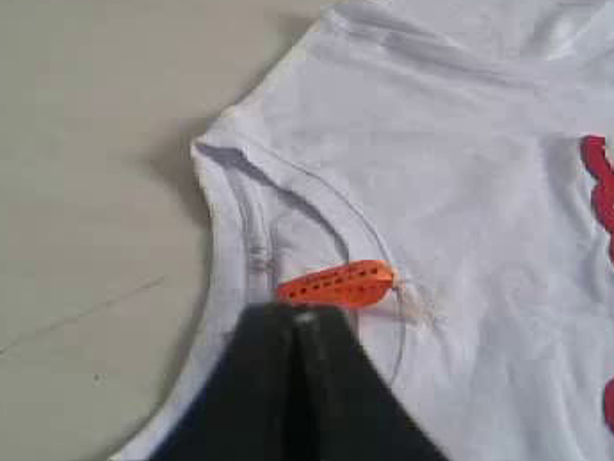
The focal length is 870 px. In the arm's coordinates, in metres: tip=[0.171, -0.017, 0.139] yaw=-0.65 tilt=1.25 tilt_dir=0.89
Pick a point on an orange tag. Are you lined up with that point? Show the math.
Orange tag: at (353, 285)
Where the gripper would land if it went straight down: below the picture
Offset right in the picture ≈ 0.040 m
Offset up in the picture ≈ 0.159 m
Picture right, in the arm's axes = (cos(yaw), sin(yaw)) = (cos(-0.65), sin(-0.65)) = (0.796, -0.605)
Picture up, in the arm's axes = (-sin(yaw), cos(yaw)) = (0.605, 0.796)
Move = offset right × picture right + offset up × picture up = 0.040 × (0.796, -0.605) + 0.159 × (0.605, 0.796) = (0.128, 0.102) m
New position = tip + move = (0.171, -0.017) + (0.128, 0.102) = (0.299, 0.085) m
Length of the move = √(0.128² + 0.102²) = 0.164 m
Lined up (within 0.02 m)? 0.164 ≥ 0.02, so no
